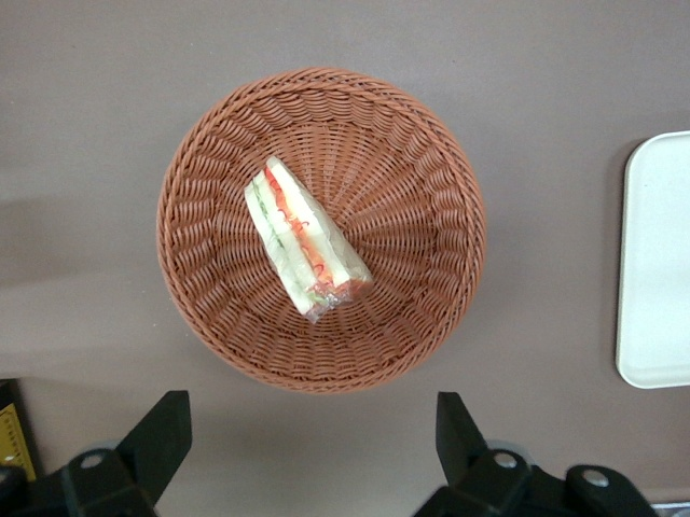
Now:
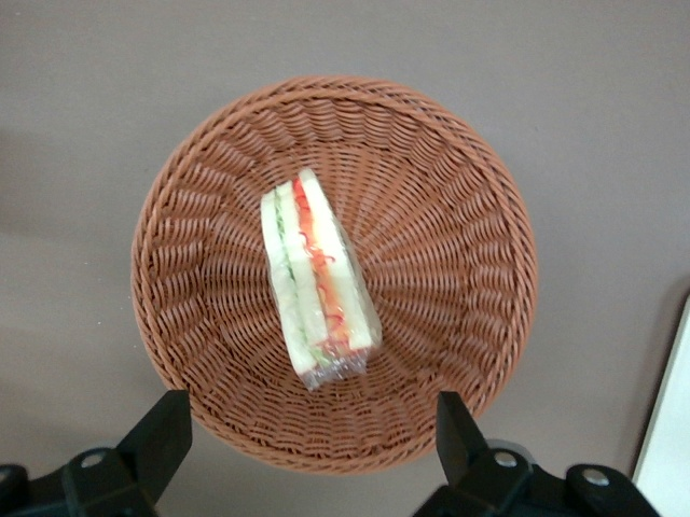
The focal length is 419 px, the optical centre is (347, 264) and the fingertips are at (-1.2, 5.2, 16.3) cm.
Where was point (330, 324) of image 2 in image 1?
[316, 272]
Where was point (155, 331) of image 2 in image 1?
[197, 317]
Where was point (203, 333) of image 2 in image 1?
[234, 309]
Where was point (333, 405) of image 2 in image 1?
[353, 337]
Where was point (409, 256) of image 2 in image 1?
[375, 202]
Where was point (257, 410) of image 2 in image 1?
[293, 357]
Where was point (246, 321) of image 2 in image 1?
[264, 291]
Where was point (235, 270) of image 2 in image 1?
[243, 254]
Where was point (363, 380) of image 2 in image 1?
[370, 311]
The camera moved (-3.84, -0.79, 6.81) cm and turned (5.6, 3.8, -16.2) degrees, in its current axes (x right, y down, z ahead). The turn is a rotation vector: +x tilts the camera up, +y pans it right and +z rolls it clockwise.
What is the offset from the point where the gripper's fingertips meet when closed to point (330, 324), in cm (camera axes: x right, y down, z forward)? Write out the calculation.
In image 1: (316, 272)
Lens distortion: small
Without the rotation = (316, 272) rotated by (-5.6, -3.8, 16.2) degrees = (281, 300)
Disparity in x = 281 - 330 = -49 px
Pixels from centre = 281 - 347 = -66 px
Depth = (focal length * move right - pixels from centre * move ahead) / disparity = (419 * (-3.84) - (-66) * 6.81) / (-49) = (-1608.96 - (-449.46)) / (-49) = -1159.5 / (-49) = 23.7 cm
Right of the camera = (x - centre x) * depth / focal length = (330 - 347) * 23.7 / 419 = -1.0 cm
Down from the camera = (y - centre y) * depth / focal length = (324 - 264) * 23.7 / 419 = 3.4 cm
Offset = (right, down, depth) - fingertips = (-1.0, 3.4, 23.7) - (-1.2, 5.2, 16.3) = (0.2, -1.8, 7.4) cm
Would the fingertips close on that exact spot? no
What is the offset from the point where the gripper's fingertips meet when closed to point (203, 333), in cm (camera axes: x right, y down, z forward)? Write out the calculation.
In image 1: (234, 309)
Lens distortion: small
Without the rotation = (234, 309) rotated by (-5.6, -3.8, 16.2) degrees = (188, 313)
Disparity in y = 313 - 333 = -20 px
Pixels from centre = 313 - 264 = 49 px
Depth = (focal length * move down - pixels from centre * move ahead) / disparity = (419 * (-0.79) - 49 * 6.81) / (-20) = (-331.01 - 333.69) / (-20) = -664.7 / (-20) = 33.2 cm
Right of the camera = (x - centre x) * depth / focal length = (203 - 347) * 33.2 / 419 = -11.4 cm
Down from the camera = (y - centre y) * depth / focal length = (333 - 264) * 33.2 / 419 = 5.5 cm
Offset = (right, down, depth) - fingertips = (-11.4, 5.5, 33.2) - (-1.2, 5.2, 16.3) = (-10.2, 0.3, 16.9) cm
Would the fingertips close on that exact spot? no
